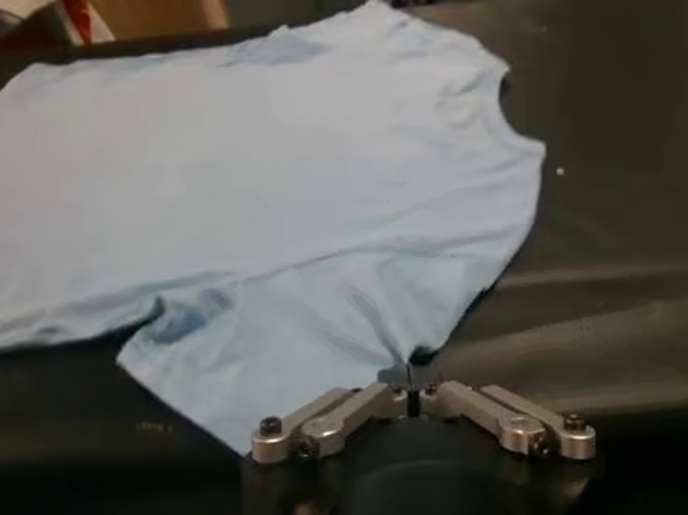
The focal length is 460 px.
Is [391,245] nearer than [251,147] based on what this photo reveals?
Yes

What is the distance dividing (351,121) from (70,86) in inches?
14.87

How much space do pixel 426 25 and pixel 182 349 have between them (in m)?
0.474

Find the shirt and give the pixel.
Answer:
(257, 182)

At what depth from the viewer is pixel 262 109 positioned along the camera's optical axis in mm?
478

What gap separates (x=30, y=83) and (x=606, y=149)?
66.9cm

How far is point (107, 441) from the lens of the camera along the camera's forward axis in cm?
25.9

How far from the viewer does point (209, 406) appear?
0.266 metres

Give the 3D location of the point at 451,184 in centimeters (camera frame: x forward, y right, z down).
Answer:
(35.4, 8.5, -5.7)

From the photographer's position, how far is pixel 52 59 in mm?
685

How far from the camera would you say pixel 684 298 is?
10.13 inches

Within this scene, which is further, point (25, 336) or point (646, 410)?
point (25, 336)

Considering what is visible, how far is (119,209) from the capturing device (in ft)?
1.314

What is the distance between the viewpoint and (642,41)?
0.492 meters

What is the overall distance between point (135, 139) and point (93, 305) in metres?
0.218

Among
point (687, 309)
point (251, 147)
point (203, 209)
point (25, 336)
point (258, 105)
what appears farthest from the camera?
point (258, 105)

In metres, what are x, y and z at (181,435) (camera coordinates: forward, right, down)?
(0.253, -0.087, 0.096)

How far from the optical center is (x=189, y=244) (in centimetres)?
35.5
